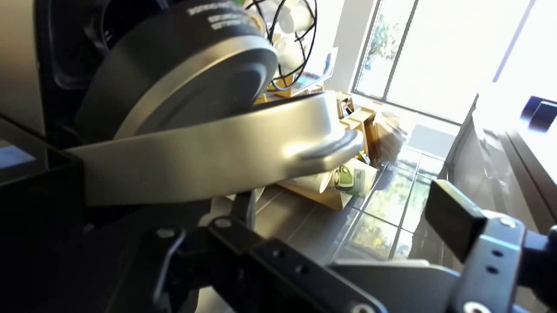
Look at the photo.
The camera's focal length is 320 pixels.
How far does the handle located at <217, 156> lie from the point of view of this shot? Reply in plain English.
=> The range from the camera to the handle located at <217, 156> is 0.5 feet.
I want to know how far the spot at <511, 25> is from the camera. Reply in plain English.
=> The image puts the spot at <511, 25> at a depth of 9.0 feet.
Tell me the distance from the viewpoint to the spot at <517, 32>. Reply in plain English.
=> The spot at <517, 32> appears at a camera distance of 9.0 feet.
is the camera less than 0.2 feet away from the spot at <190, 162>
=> No
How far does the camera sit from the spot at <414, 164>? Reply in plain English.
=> By my estimate, the spot at <414, 164> is 4.1 feet from the camera.
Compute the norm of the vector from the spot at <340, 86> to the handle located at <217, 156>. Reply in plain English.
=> The actual distance between the spot at <340, 86> and the handle located at <217, 156> is close to 12.0 feet.
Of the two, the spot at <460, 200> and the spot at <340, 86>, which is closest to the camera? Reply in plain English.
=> The nearer to the camera, of the spot at <460, 200> and the spot at <340, 86>, is the spot at <460, 200>.
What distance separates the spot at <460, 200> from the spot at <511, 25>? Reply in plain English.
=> Going straight from the spot at <460, 200> to the spot at <511, 25> covers 11.3 feet.
